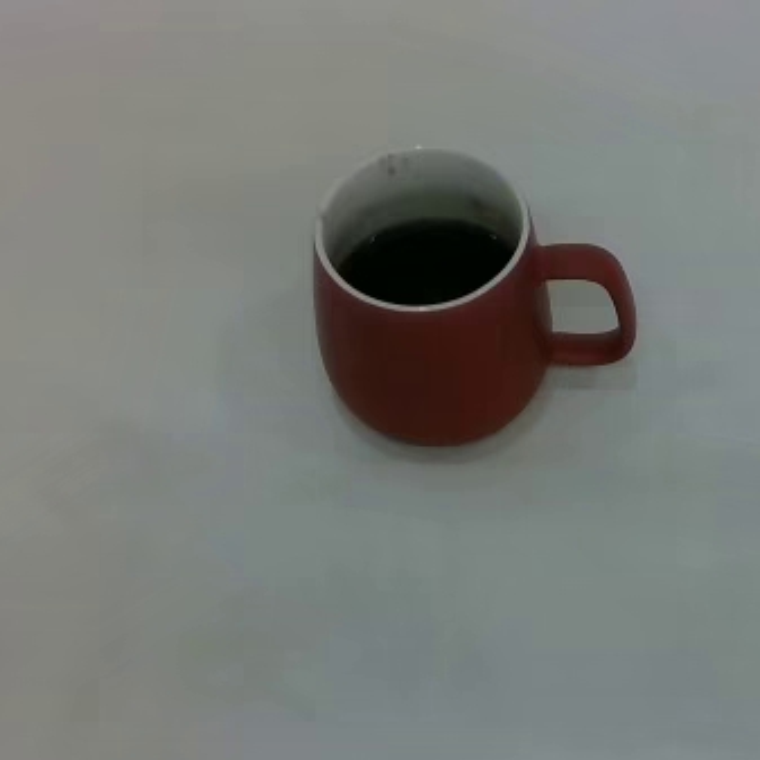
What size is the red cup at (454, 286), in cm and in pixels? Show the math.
True span ≈ 11.2 cm
Edges: (379, 157), (524, 407)
Apparent span = √((524 − 379)² + (407 − 157)²) = 289 px
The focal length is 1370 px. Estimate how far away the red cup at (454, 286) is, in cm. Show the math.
Depth = focal length × true span ÷ apparent span = 1370 × 11.2 ÷ 289 = 53.1 cm
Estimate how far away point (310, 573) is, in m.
0.539
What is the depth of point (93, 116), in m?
0.655
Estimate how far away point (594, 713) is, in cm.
51.2
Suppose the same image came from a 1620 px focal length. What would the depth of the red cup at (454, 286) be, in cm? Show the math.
Depth = focal length × true span ÷ apparent span = 1620 × 11.2 ÷ 289 = 62.8 cm
